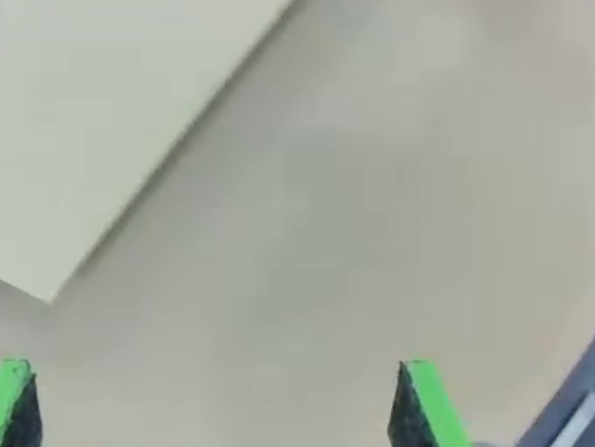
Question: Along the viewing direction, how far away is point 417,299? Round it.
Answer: In camera coordinates, point 417,299 has a depth of 17 in.

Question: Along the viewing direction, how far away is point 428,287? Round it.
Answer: In camera coordinates, point 428,287 has a depth of 17 in.

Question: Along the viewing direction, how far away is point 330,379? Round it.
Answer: In camera coordinates, point 330,379 has a depth of 17 in.

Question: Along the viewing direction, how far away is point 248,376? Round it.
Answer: In camera coordinates, point 248,376 has a depth of 16 in.

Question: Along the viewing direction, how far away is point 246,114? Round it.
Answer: In camera coordinates, point 246,114 has a depth of 15 in.

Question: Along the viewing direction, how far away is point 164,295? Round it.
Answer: In camera coordinates, point 164,295 has a depth of 15 in.

